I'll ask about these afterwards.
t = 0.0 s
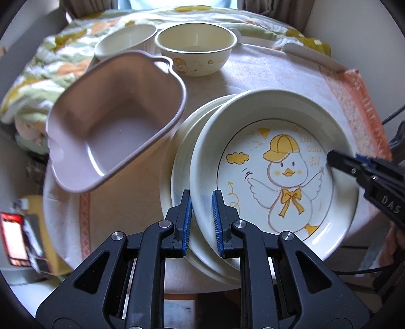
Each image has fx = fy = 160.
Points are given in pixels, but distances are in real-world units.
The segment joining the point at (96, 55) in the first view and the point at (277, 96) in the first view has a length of 0.249 m.
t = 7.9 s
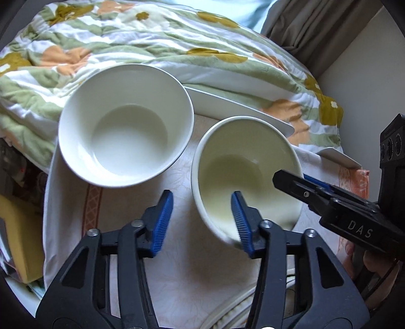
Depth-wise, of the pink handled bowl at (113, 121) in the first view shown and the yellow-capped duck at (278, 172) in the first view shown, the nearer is the yellow-capped duck.
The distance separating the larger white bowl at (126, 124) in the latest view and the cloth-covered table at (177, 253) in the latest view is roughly 0.137 m.
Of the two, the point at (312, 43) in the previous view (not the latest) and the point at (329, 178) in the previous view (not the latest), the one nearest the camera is the point at (329, 178) in the previous view (not the latest).
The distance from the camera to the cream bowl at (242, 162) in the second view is 0.162 m.
